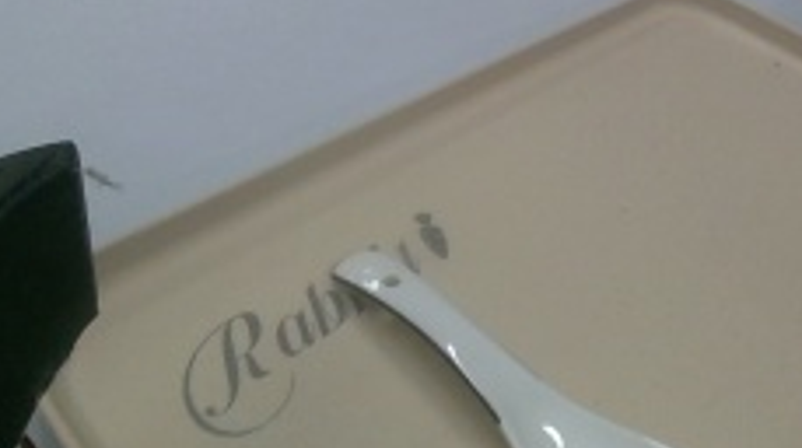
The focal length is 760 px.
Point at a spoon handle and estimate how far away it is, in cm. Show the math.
Position in the image: (506, 383)
Edges: (356, 257), (530, 408)
Apparent size = sqrt((530 - 356)^2 + (408 - 257)^2) = 230 px
Physical size ≈ 6.7 cm
Depth = focal length * physical size / apparent size = 760 * 6.7 / 230 = 22.1 cm
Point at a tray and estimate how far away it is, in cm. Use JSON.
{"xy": [597, 183], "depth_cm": 28.6}
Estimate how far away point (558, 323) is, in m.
0.23
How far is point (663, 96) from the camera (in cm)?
34.0
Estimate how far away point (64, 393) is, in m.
0.19
